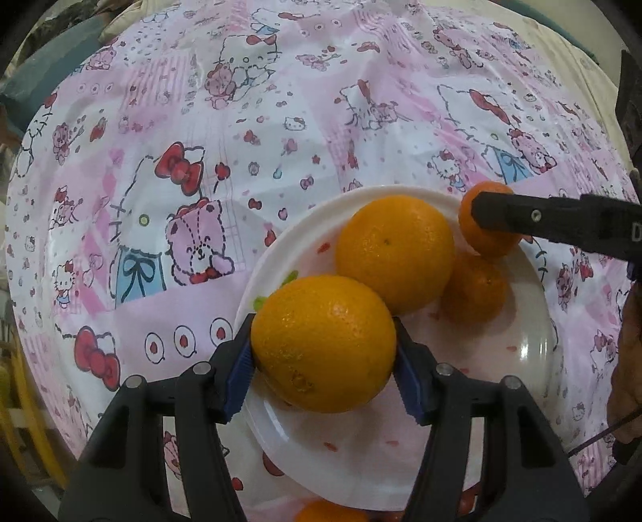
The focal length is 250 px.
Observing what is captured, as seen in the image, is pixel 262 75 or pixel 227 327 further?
pixel 262 75

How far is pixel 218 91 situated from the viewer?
20.8 cm

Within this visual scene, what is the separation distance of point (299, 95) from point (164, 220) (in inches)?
5.82

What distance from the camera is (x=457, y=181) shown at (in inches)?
6.55

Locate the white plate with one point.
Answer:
(533, 353)

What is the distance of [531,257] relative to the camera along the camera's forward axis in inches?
5.49

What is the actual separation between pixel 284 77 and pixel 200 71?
12.7cm

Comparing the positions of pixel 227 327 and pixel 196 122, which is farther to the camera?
pixel 196 122

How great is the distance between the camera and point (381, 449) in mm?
111

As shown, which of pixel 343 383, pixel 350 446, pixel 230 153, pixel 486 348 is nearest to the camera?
pixel 343 383

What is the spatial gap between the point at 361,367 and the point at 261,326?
1.59 inches

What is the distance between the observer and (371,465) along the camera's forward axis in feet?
0.337

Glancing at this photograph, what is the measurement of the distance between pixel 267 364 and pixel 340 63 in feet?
0.892

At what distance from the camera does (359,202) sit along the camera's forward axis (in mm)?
147

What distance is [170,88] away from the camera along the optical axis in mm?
199

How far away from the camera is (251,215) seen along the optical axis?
149mm

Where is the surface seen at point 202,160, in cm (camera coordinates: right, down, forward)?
(-9.1, -7.4, 16.2)

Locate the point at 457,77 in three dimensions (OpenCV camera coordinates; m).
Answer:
(0.167, -0.223, 0.211)
